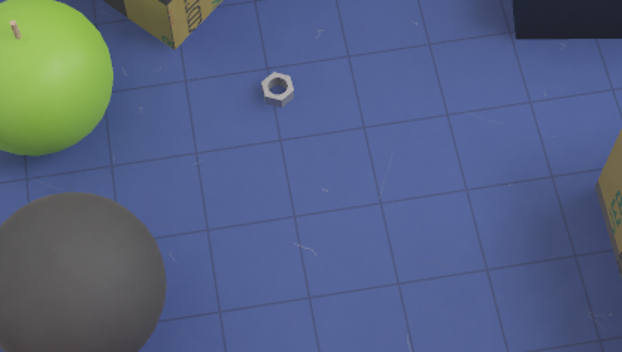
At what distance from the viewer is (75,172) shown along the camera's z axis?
1.768 ft

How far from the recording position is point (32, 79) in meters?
0.493

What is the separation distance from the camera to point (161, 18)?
0.548 m

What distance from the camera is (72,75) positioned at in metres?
0.500

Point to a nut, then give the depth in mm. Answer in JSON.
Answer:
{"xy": [278, 97], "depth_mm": 548}

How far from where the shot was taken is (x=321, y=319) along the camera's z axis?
0.510 metres

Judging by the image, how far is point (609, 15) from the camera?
552mm

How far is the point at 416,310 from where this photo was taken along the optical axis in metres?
0.511

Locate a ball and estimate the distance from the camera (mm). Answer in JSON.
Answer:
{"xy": [72, 285], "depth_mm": 443}
